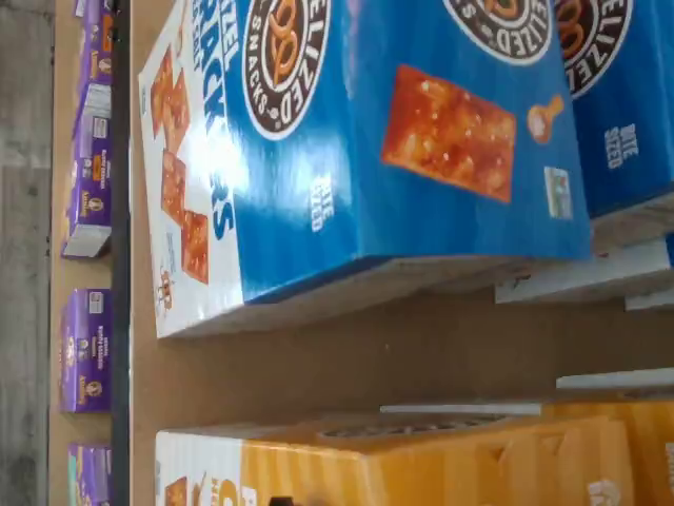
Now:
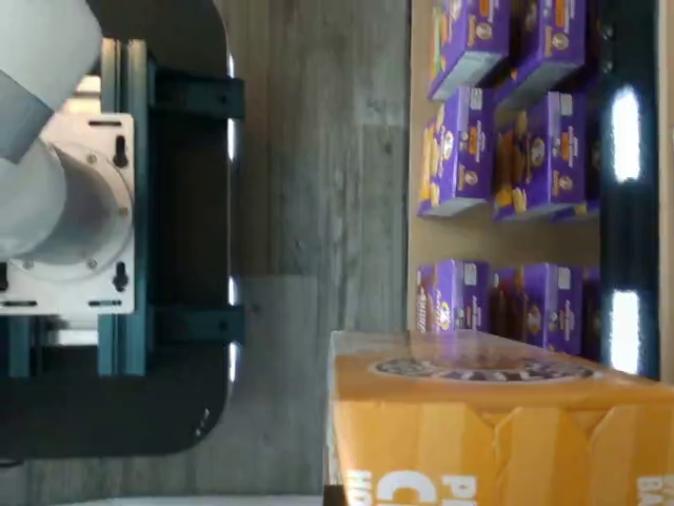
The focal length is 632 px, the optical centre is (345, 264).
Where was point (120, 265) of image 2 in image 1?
out of view
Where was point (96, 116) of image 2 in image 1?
out of view
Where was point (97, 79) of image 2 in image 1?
out of view
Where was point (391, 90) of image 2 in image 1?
[35, 130]
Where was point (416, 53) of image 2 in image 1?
[58, 92]
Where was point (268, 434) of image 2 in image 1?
out of view
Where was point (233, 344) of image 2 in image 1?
out of view
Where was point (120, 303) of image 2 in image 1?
out of view
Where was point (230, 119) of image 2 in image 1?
out of view
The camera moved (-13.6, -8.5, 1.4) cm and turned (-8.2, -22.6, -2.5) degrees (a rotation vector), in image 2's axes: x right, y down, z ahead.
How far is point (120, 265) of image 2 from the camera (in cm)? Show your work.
Match in image 1: out of view, so can't triangulate
Estimated depth ~ 60.4 cm
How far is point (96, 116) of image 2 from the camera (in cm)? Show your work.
Match in image 1: out of view, so can't triangulate
Estimated depth ~ 60.9 cm
